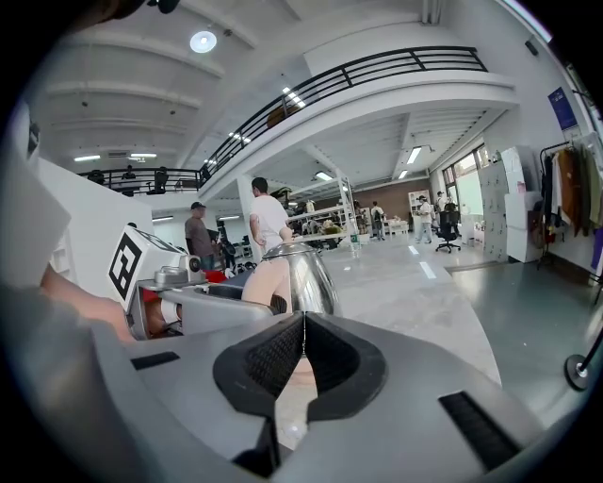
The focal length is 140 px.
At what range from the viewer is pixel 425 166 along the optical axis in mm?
3952

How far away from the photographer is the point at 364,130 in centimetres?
229.5

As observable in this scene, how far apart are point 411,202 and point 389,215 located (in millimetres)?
965

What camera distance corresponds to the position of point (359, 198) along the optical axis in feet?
16.343

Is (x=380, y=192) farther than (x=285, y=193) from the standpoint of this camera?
Yes

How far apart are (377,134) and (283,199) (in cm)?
246.3

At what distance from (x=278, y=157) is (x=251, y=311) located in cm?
288.8

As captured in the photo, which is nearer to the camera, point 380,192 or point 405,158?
point 405,158

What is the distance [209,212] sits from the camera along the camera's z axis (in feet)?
15.581

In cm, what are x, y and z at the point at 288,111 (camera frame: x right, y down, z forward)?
(-28.0, -248.4, 217.3)

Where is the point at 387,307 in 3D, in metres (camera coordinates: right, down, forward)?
(0.228, 0.178, 0.332)

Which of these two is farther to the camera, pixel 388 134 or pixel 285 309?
pixel 388 134

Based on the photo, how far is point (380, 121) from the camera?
6.508 feet

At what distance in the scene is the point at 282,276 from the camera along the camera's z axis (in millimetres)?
172

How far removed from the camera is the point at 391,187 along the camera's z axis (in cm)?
458.2

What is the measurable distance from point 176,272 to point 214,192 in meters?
4.275

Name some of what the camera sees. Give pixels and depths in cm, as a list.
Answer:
- kettle (307, 273): 21.0 cm

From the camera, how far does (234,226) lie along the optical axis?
5.215 meters
